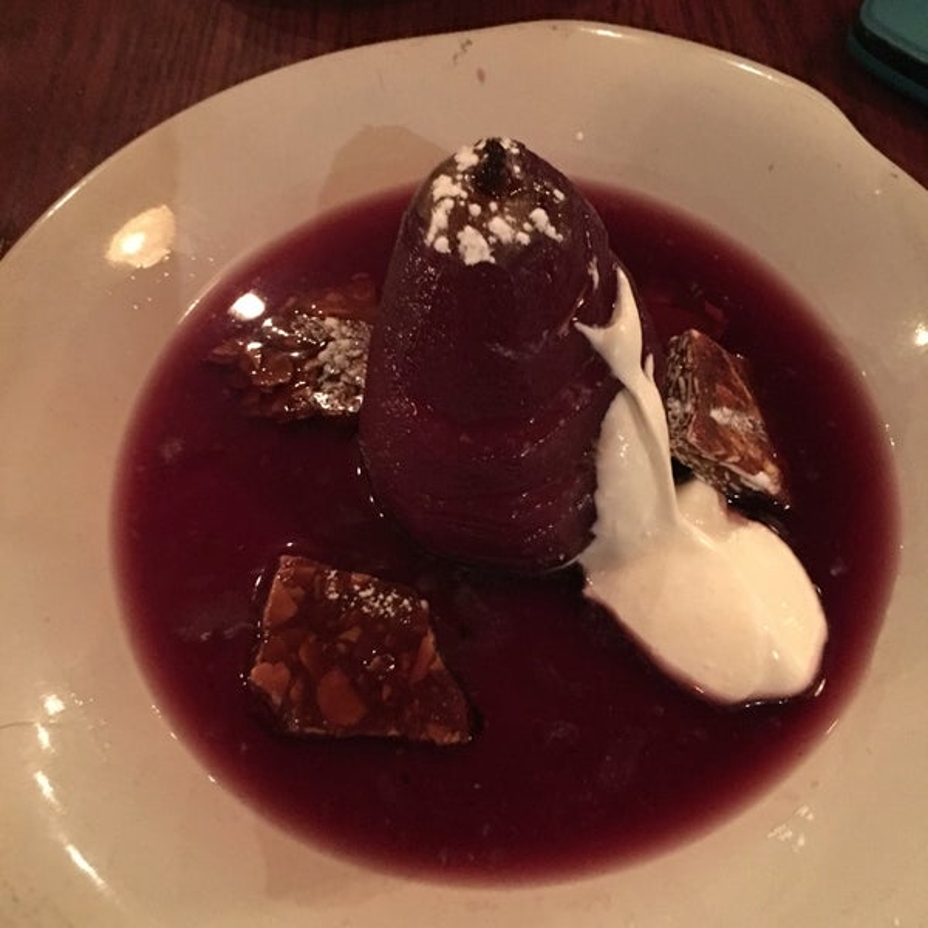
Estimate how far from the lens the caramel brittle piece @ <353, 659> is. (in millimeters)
343 mm

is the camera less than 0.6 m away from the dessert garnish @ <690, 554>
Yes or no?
yes

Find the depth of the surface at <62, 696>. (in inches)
13.1 in

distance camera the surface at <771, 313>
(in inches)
15.9 in

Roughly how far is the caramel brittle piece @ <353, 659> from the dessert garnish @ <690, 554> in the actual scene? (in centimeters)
7.5 cm

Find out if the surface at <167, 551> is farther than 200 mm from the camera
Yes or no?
yes

